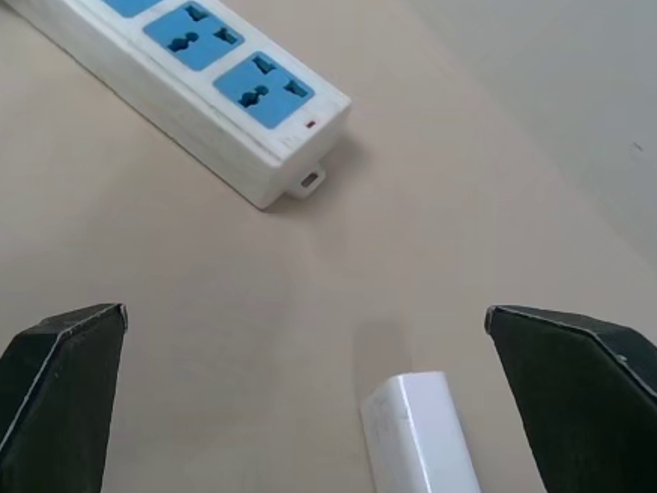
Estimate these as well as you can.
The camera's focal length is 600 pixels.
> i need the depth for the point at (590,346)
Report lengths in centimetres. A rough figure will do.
8 cm
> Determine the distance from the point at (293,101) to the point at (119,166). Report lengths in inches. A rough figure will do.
3 in
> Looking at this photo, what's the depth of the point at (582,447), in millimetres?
80 mm
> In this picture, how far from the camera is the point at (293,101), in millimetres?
261 mm
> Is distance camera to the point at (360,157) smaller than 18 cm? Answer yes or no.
no
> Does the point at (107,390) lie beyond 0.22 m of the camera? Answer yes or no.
no
